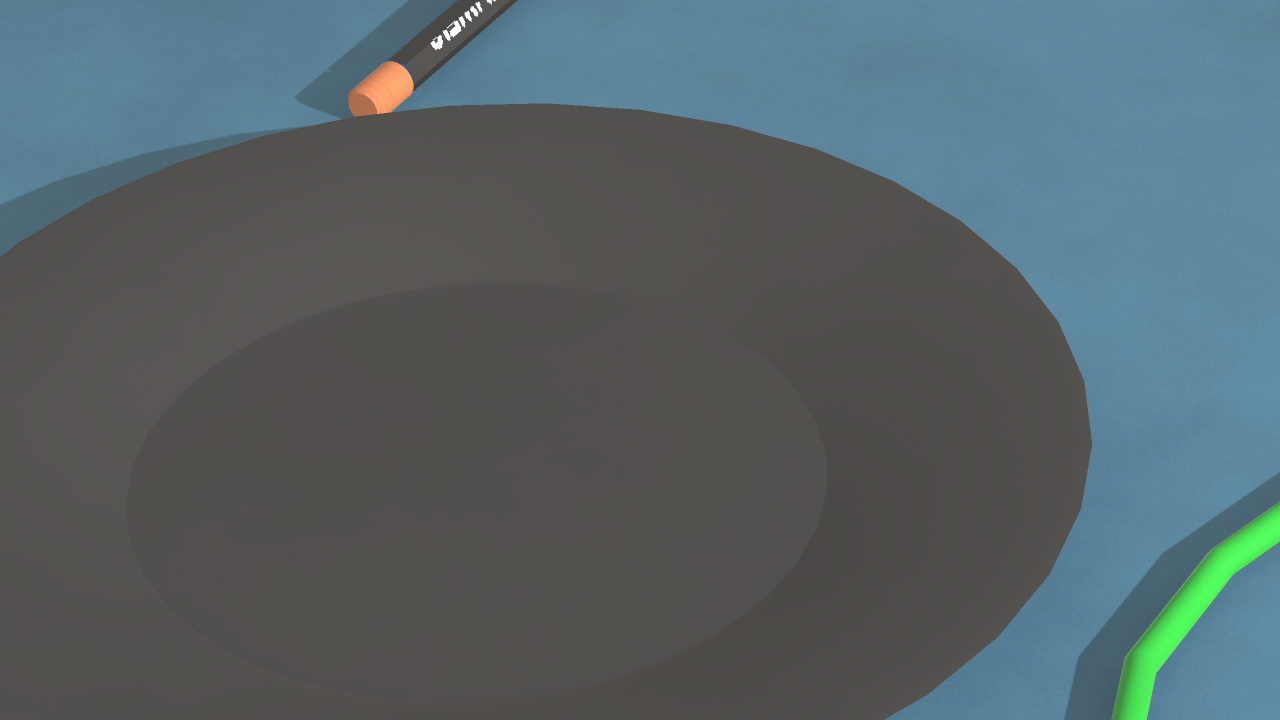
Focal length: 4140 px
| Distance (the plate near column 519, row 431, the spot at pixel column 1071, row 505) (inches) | 5 |
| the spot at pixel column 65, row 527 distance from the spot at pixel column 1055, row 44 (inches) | 11 |
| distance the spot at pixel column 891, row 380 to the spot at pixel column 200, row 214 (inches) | 6 |
